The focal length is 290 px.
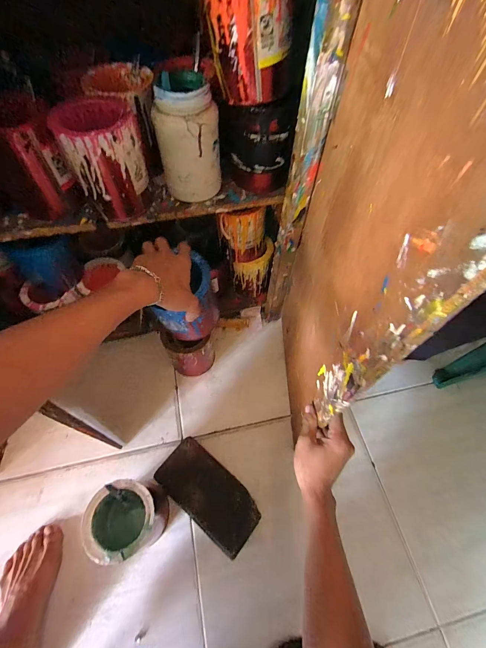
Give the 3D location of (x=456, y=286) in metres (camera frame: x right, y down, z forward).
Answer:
(0.129, -0.022, 0.176)

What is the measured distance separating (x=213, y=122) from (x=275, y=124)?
3.64 inches

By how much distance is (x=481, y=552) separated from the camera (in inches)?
22.82

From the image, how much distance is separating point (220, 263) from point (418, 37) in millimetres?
550

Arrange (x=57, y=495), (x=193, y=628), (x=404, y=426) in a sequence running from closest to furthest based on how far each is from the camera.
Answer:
(x=193, y=628), (x=57, y=495), (x=404, y=426)

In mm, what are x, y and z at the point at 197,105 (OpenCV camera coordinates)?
(-63, -302, 404)

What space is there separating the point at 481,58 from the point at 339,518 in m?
0.71

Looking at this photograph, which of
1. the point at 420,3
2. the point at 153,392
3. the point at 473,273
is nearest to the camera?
the point at 473,273

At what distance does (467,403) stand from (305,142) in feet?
2.28

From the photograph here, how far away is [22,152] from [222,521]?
66.6 centimetres

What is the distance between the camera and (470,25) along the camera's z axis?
0.17 m

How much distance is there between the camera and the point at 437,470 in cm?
66.8

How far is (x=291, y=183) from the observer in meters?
0.48

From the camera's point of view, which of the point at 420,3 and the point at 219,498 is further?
the point at 219,498

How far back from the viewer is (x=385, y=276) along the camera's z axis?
0.841 ft

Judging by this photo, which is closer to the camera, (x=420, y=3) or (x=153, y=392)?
(x=420, y=3)

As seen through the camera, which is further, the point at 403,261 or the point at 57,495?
the point at 57,495

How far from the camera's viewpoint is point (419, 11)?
20.9cm

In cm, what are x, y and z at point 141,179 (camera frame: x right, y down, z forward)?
(-16.1, -23.0, 46.4)

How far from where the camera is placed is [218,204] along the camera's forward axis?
1.728ft

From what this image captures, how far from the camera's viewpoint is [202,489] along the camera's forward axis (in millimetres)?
556

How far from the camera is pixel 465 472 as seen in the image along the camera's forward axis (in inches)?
25.72

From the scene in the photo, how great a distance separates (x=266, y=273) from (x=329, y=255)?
333 millimetres
